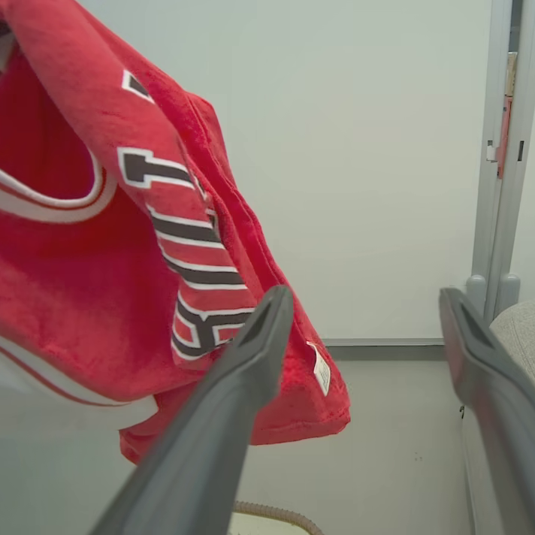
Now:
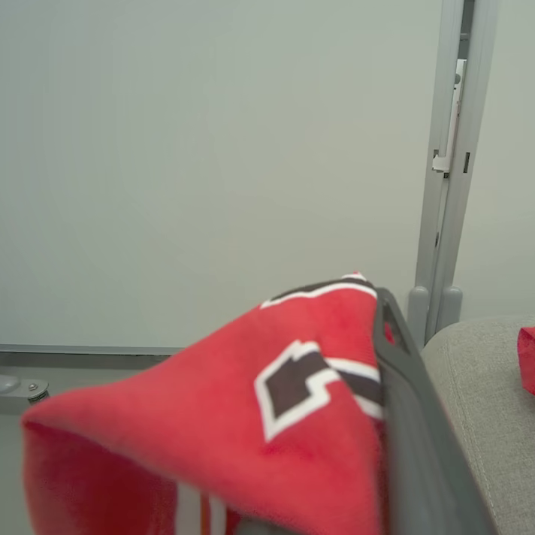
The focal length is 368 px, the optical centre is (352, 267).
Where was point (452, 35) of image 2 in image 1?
[502, 30]
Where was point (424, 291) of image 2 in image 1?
[481, 279]
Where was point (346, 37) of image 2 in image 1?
[400, 41]
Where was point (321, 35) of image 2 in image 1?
[377, 42]
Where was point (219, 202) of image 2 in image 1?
[285, 202]
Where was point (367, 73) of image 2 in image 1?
[420, 73]
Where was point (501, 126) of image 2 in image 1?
out of view
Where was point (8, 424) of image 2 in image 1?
hidden
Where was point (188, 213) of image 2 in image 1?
[258, 213]
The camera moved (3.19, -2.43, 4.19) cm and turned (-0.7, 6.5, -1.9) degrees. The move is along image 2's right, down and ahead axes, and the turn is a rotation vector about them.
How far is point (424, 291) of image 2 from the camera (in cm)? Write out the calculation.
Same point in image 1: (481, 279)
Lens distortion: small
With the camera's turn undone = (481, 279) rotated by (0.7, -6.5, 1.9) degrees = (435, 278)
Shift in y = 278 - 291 = -13 px
Pixels from centre = 278 - 267 = 11 px
Depth = (focal length × move down - pixels from centre × move ahead) / shift = (368 × (-2.43) - 11 × 4.19) / (-13) = (-894.24 - 46.09) / (-13) = -940.33 / (-13) = 72.3 cm
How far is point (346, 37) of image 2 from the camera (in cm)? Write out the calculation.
Same point in image 1: (400, 41)
Lens distortion: small
With the camera's turn undone = (400, 41) rotated by (0.7, -6.5, 1.9) degrees = (366, 38)
Shift in x = 366 - 346 = 20 px
Pixels from centre = 366 - 352 = 14 px
Depth = (focal length × move right - pixels from centre × move ahead) / shift = (368 × 3.19 - 14 × 4.19) / 20 = (1173.92 - 58.66) / 20 = 1115.26 / 20 = 55.8 cm
